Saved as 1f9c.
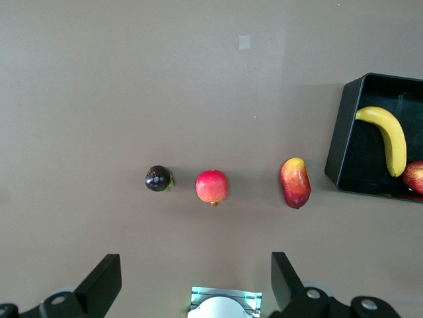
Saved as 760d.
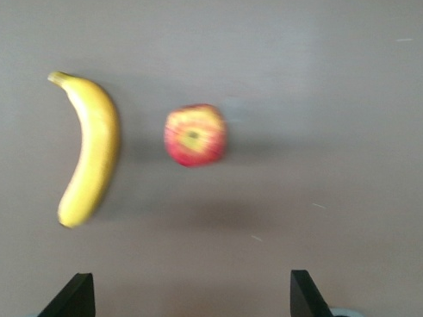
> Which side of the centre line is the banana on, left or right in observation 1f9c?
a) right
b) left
a) right
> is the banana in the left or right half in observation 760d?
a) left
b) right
a) left
